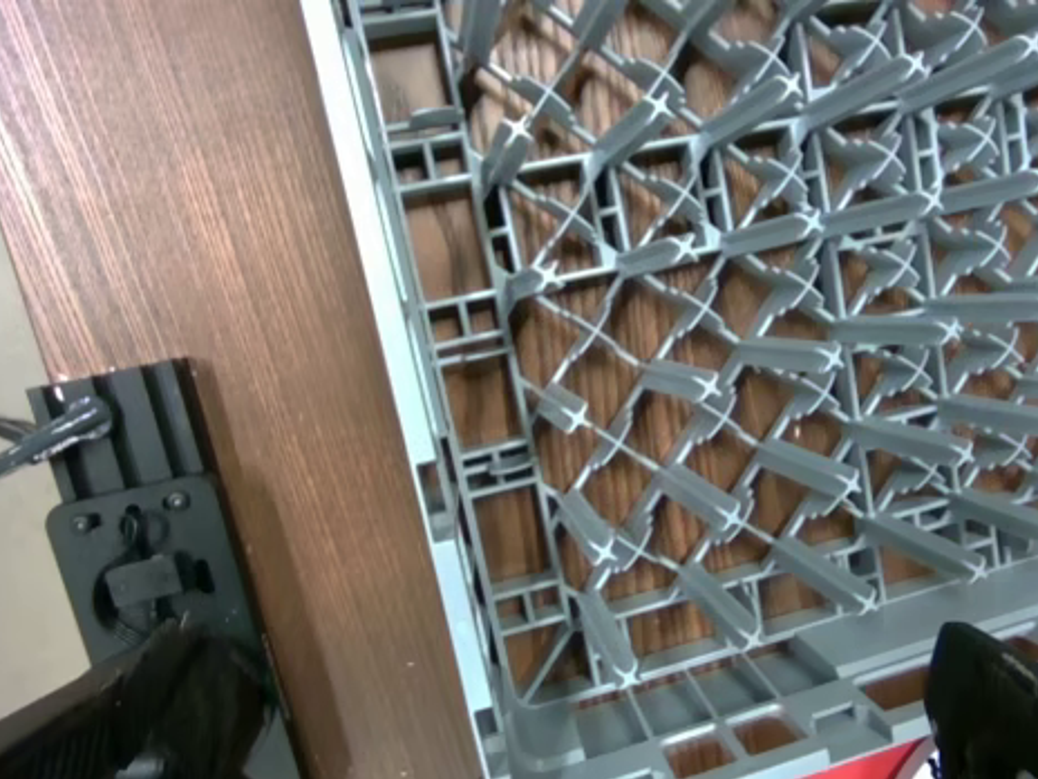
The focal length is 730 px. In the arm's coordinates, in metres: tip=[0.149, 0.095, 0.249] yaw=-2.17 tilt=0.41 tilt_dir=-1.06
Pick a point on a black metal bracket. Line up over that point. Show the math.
Black metal bracket: pixel (146, 538)
Spot straight below the gripper: (476, 425)
Offset right in the image ≈ -0.141 m
Offset up in the image ≈ -0.044 m
Image right, in the arm's axes = (cos(yaw), sin(yaw)) = (cos(-2.17), sin(-2.17)) = (-0.564, -0.826)
Image up, in the arm's axes = (-sin(yaw), cos(yaw)) = (0.826, -0.564)
Move = offset right × image right + offset up × image up = -0.141 × (-0.564, -0.826) + (-0.044) × (0.826, -0.564) = (0.043, 0.141) m
New position = tip + move = (0.149, 0.095) + (0.043, 0.141) = (0.192, 0.236) m
Distance to move = √(0.043² + 0.141²) = 0.147 m
Lined up before moving (within 0.02 m)? 0.147 ≥ 0.02, so no
